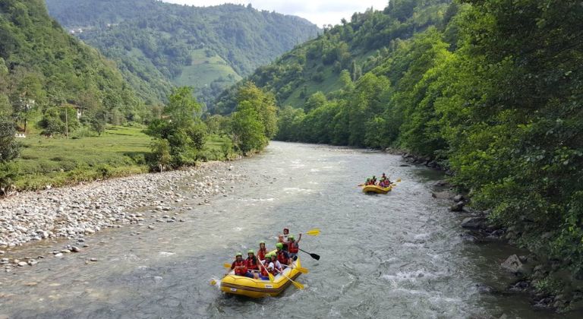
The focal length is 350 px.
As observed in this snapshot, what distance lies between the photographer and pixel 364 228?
22625 millimetres

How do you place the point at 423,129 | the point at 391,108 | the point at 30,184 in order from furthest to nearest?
the point at 391,108, the point at 423,129, the point at 30,184

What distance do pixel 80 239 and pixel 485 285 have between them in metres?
20.0

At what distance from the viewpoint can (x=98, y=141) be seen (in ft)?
191

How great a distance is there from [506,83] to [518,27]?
6.71ft

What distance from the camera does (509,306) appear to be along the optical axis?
12.6m

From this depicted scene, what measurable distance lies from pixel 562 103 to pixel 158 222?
21.7 metres

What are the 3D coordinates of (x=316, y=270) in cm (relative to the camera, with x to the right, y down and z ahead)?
(118, 532, 1691)

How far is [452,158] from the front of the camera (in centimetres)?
2486

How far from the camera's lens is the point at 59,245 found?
18.3 m

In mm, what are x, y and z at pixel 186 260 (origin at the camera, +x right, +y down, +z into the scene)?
(-5154, 4968, 17312)

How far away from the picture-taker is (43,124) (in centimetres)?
6825

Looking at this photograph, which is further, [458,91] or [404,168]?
[404,168]

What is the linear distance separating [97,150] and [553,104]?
48.0 metres

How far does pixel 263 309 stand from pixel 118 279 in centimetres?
648

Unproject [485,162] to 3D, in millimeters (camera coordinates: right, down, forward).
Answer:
(8787, 155, 16000)

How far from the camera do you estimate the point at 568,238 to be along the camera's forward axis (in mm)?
9008

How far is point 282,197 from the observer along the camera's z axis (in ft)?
101

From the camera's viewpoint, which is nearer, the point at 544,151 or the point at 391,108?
the point at 544,151

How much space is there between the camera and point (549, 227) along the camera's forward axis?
11.7 m

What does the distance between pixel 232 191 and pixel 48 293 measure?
20104 mm

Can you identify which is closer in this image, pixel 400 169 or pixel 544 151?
pixel 544 151

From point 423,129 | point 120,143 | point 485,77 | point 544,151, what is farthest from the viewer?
point 120,143
